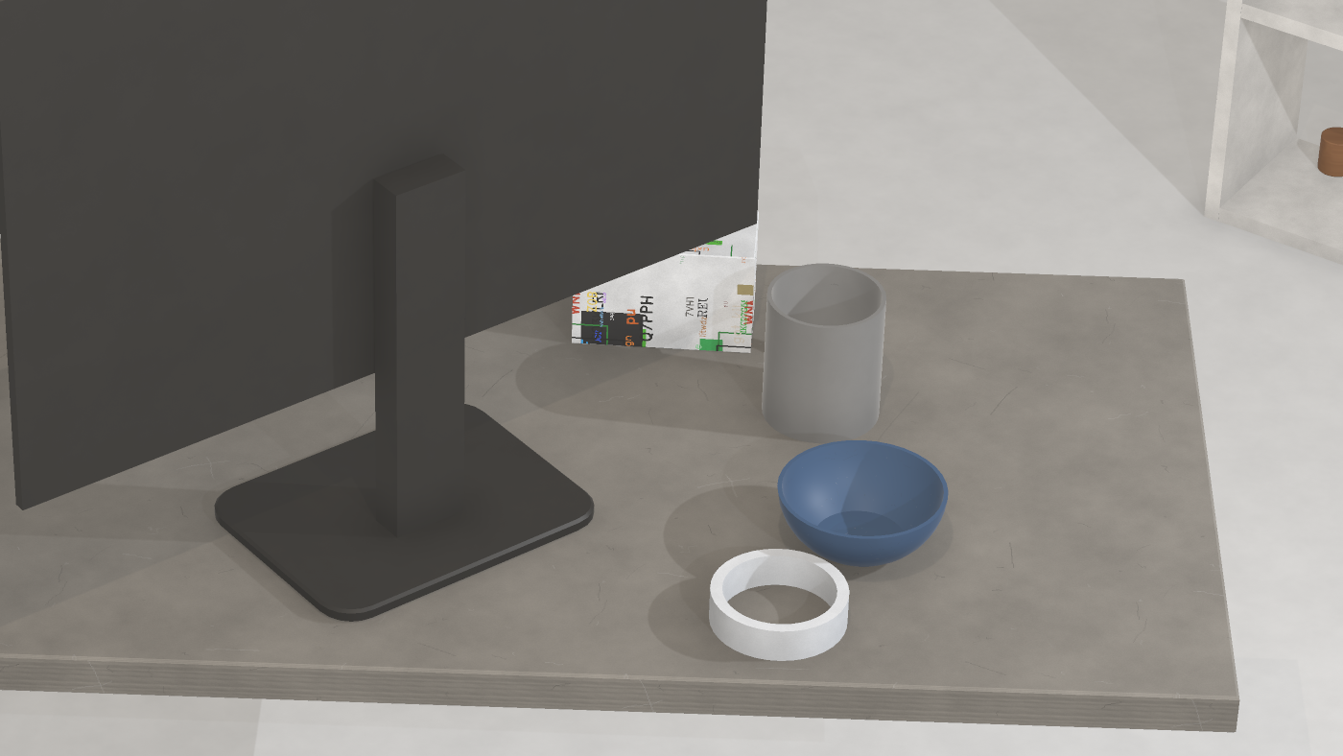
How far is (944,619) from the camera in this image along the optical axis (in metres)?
3.155

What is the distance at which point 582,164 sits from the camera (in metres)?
3.180

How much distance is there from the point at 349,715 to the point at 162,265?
3.951 ft

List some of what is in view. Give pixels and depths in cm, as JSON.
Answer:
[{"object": "monitor", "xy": [344, 243], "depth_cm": 307.5}]

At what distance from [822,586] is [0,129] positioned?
2.160 feet

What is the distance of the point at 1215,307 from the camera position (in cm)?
471.5

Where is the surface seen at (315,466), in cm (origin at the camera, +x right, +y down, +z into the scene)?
(-24.4, 6.1, 326.3)

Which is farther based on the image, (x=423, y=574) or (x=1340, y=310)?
(x=1340, y=310)

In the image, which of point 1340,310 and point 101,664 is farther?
point 1340,310

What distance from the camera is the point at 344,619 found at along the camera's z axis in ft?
10.273

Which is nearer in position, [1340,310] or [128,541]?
[128,541]

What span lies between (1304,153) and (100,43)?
2.297 meters

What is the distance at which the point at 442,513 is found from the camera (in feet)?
10.543

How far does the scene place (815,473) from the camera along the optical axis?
10.635ft

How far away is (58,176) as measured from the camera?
9.503ft

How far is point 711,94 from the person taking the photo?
322.6cm

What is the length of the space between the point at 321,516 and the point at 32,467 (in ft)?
0.912

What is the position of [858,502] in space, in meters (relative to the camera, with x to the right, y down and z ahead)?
(0.127, 0.085, 3.249)
